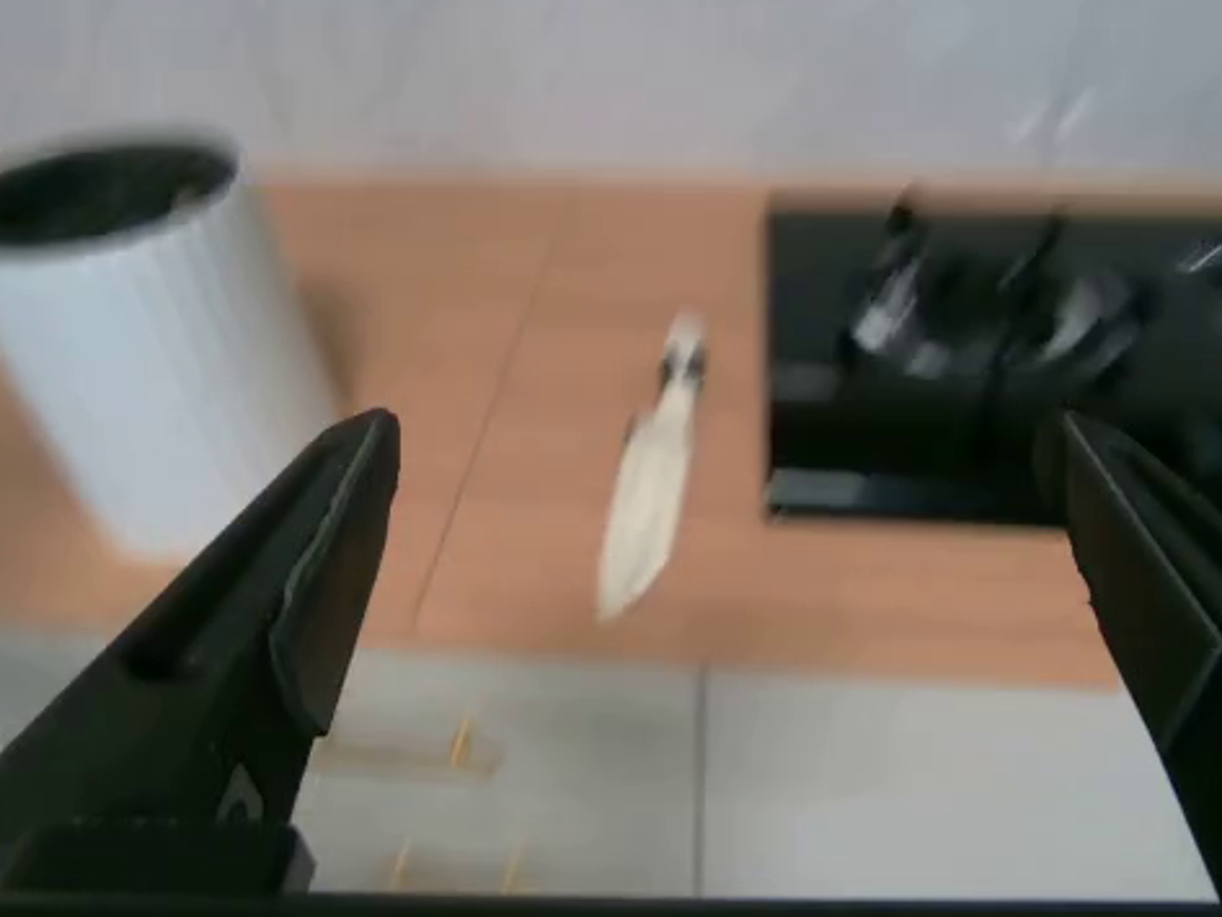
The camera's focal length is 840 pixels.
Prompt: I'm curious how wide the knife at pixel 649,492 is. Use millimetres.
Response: 40 millimetres

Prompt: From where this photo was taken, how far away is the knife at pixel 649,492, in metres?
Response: 0.482 metres

